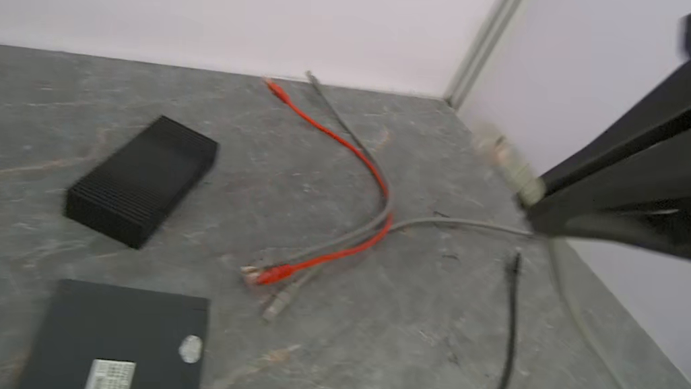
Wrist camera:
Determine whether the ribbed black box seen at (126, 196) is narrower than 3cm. No
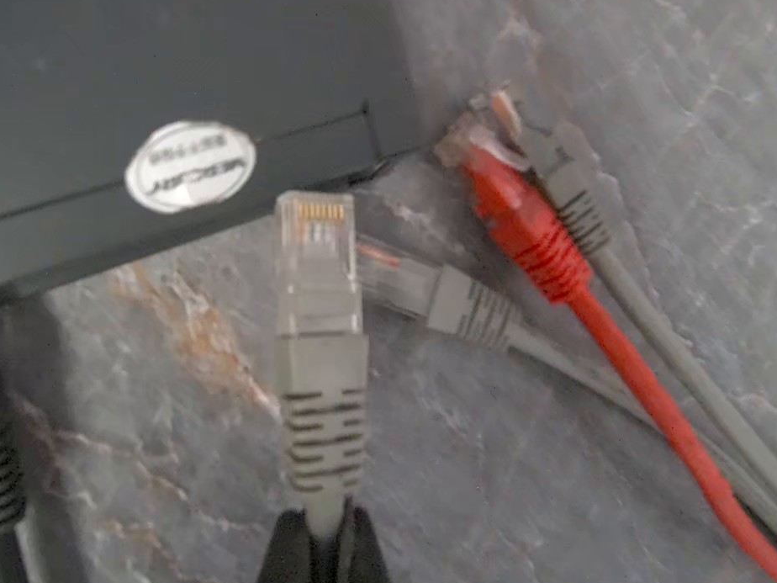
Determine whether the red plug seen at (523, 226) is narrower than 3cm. Yes
